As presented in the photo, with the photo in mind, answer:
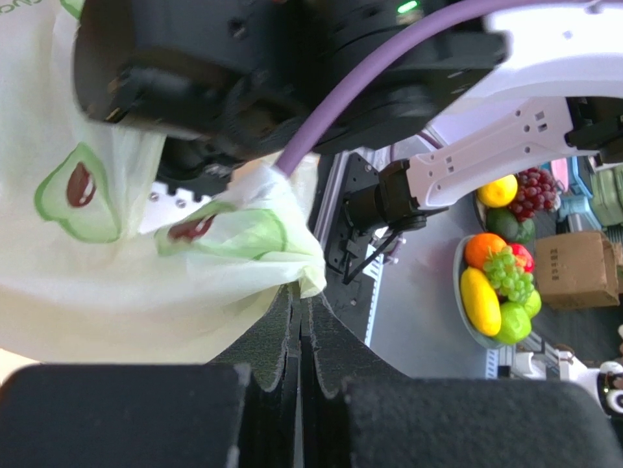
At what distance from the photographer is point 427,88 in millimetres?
188

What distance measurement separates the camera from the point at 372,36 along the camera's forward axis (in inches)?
6.48

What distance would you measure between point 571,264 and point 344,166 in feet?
9.818

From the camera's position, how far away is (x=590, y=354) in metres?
3.533

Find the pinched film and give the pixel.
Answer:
(267, 230)

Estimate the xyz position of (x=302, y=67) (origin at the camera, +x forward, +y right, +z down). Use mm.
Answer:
(177, -4, -70)

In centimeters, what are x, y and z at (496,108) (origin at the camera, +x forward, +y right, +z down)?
(79.3, 34.5, -23.5)

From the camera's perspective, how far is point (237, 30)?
16.0cm

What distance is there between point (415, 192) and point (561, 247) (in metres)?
3.108

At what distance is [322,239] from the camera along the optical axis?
583 millimetres

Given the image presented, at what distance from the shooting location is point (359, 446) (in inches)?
1.25

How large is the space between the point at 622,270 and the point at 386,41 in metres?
3.841

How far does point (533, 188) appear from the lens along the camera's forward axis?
858 mm

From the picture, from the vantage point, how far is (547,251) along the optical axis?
317.8cm

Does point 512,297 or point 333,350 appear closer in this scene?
point 333,350

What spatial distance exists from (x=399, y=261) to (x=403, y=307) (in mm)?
74

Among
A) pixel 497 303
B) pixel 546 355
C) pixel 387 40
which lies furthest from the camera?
pixel 546 355

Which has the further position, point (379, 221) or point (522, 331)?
point (522, 331)
